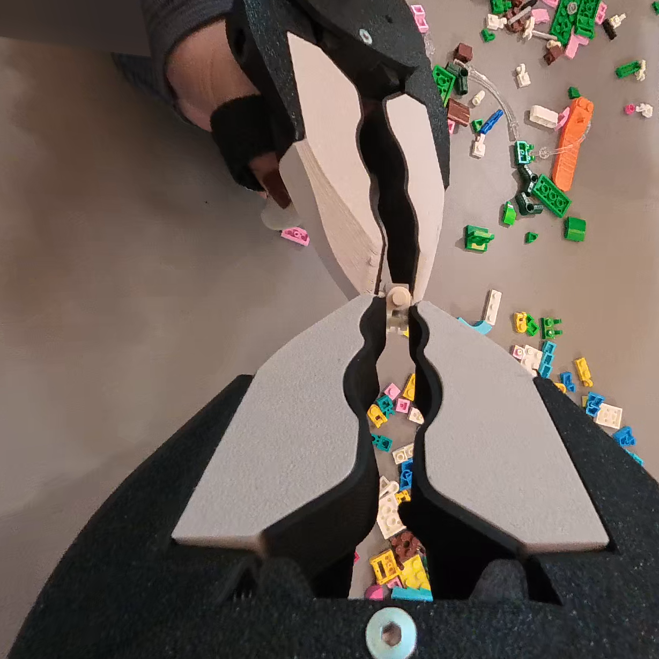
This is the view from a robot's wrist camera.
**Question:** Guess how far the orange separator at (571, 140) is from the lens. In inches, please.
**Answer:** 11.9

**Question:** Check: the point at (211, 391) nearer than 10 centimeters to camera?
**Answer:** No

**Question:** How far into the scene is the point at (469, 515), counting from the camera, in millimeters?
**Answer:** 63

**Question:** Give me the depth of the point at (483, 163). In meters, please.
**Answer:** 0.293

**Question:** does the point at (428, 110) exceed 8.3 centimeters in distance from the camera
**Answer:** Yes

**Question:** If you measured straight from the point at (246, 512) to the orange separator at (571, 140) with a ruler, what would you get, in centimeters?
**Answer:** 35.0

